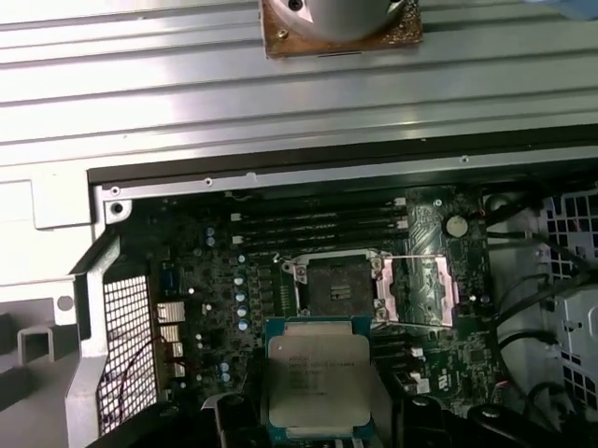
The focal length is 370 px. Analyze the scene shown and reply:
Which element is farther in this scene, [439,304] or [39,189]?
[439,304]

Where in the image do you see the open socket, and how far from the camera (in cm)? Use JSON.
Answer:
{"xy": [336, 285], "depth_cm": 34.1}

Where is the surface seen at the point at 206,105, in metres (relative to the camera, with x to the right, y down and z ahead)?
(-0.091, -0.122, 0.370)

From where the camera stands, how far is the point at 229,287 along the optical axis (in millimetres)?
343

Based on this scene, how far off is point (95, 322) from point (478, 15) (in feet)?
1.441

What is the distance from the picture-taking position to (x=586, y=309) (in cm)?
26.4

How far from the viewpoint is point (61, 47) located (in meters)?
0.371

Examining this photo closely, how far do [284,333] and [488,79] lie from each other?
355 mm

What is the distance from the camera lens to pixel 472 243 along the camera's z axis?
0.346 m

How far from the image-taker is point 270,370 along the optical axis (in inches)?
6.05

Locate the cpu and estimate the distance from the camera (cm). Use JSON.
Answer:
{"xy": [318, 374], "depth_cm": 15.3}

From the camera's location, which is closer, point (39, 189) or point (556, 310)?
point (39, 189)

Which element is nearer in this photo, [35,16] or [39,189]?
[39,189]

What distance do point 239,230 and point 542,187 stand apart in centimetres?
28.8

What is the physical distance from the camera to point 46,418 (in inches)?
13.86

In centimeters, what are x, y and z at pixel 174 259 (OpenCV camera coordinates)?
(-11.4, 2.9, 34.3)

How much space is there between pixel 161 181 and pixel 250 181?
47 millimetres

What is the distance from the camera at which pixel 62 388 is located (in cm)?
35.4

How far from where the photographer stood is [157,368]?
30.7 centimetres
